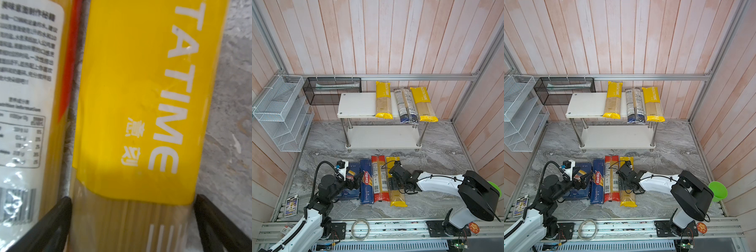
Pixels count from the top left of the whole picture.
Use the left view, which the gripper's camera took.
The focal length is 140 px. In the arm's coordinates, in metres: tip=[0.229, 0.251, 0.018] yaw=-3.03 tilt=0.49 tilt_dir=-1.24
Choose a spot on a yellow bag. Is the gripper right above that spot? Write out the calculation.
Yellow bag: at (136, 98)
Spot straight below the gripper: (130, 203)
Error right in the picture ≈ 0.006 m
Error up in the picture ≈ 0.062 m
Picture right, in the arm's axes = (cos(yaw), sin(yaw)) = (cos(-3.03), sin(-3.03)) = (-0.994, -0.111)
Picture up, in the arm's axes = (-sin(yaw), cos(yaw)) = (0.111, -0.994)
Move = error right × picture right + error up × picture up = 0.006 × (-0.994, -0.111) + 0.062 × (0.111, -0.994) = (0.001, -0.062) m
New position = tip + move = (0.229, 0.251) + (0.001, -0.062) = (0.230, 0.189) m
Length of the move = √(0.001² + (-0.062)²) = 0.062 m
Lined up (within 0.02 m)? 0.062 ≥ 0.02, so no
